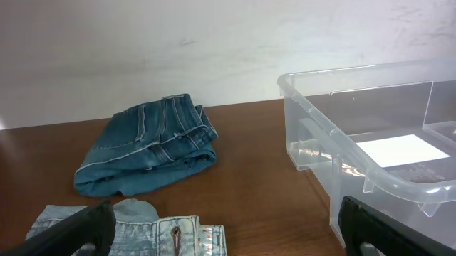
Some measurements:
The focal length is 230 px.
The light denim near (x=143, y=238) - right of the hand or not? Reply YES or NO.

NO

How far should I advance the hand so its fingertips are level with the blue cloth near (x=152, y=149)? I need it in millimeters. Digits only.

247

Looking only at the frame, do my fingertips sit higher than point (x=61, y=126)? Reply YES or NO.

NO

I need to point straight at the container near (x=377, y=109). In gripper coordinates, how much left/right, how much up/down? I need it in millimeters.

right 276, down 83

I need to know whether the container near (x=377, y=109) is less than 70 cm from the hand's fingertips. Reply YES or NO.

YES

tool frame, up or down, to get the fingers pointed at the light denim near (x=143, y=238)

down

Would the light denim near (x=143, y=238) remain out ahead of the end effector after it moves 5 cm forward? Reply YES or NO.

YES

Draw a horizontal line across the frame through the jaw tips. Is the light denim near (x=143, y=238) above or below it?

below

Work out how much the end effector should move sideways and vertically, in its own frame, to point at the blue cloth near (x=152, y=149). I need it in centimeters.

left 12.2, down 12.2

